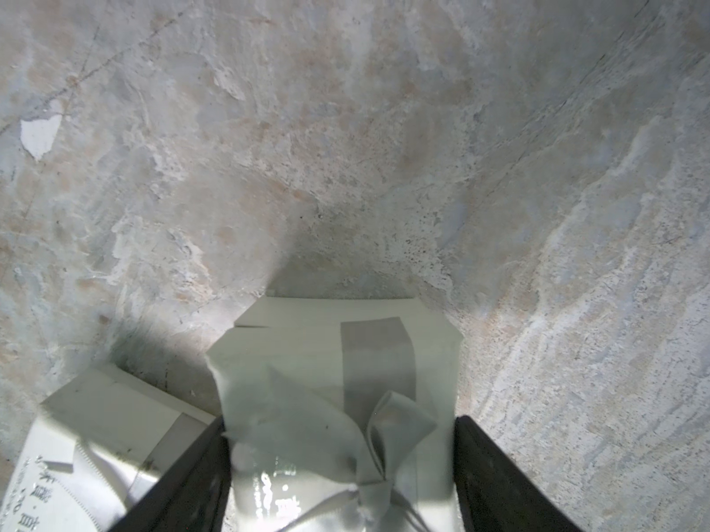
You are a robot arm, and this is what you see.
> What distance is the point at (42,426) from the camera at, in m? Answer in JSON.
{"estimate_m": 0.101}
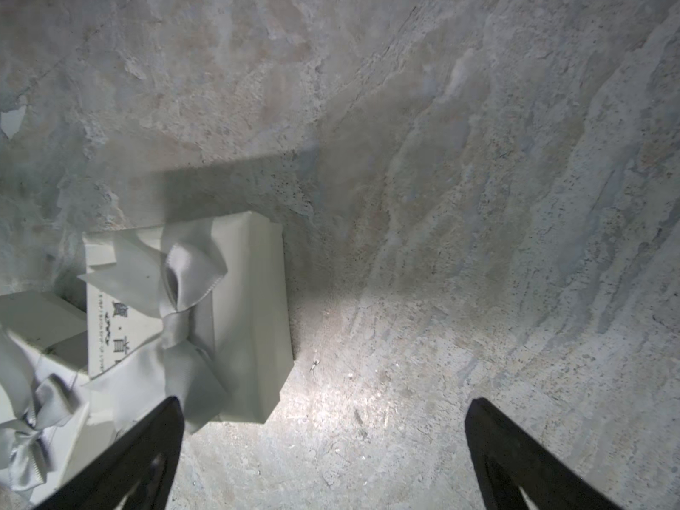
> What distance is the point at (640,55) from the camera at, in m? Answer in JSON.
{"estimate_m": 0.139}
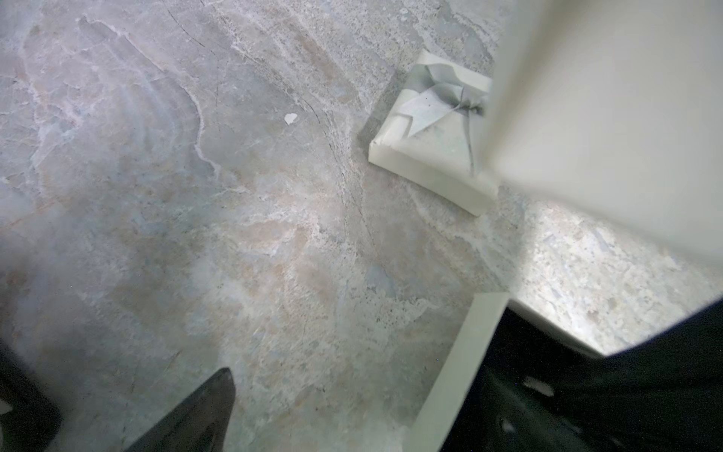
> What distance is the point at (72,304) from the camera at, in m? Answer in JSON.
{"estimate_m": 0.133}
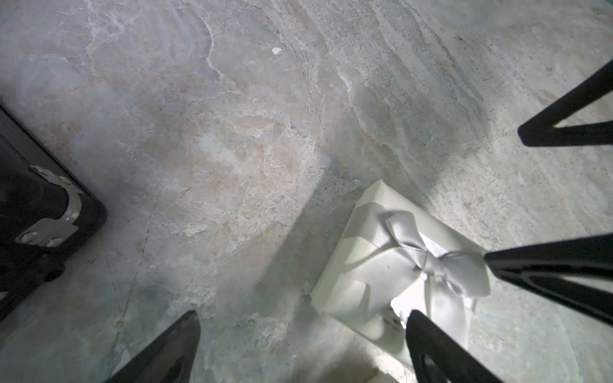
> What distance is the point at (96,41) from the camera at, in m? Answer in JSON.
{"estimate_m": 0.183}
